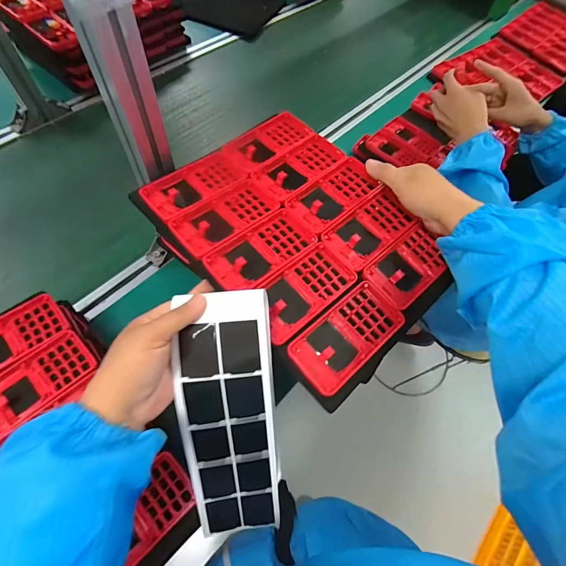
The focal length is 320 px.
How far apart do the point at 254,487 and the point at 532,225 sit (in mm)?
366

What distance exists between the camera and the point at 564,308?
0.245 metres

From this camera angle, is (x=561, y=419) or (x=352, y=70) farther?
(x=352, y=70)

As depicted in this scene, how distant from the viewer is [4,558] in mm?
175

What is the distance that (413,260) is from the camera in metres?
0.382

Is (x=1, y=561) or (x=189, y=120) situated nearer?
(x=1, y=561)

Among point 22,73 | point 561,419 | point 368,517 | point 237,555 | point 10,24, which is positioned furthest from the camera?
point 10,24

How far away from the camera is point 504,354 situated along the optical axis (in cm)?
27.7

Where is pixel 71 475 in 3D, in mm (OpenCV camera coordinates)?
(-130, 118, 198)

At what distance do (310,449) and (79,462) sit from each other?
0.846 meters

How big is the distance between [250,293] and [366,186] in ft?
0.759

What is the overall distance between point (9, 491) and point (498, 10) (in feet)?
5.630

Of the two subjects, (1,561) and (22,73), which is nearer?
(1,561)

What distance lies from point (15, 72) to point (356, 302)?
29.97 inches

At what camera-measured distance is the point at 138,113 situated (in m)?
0.343

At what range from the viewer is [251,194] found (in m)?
0.412

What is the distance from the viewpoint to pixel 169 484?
346mm

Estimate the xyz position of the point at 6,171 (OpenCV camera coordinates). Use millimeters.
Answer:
(-578, -232, 673)

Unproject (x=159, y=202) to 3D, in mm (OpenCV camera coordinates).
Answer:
(-148, -98, 389)

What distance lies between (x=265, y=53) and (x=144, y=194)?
79.7 centimetres

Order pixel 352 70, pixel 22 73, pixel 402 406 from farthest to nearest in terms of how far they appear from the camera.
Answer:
pixel 402 406 → pixel 352 70 → pixel 22 73

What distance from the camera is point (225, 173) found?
428mm

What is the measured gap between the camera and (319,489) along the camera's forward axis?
2.940 feet
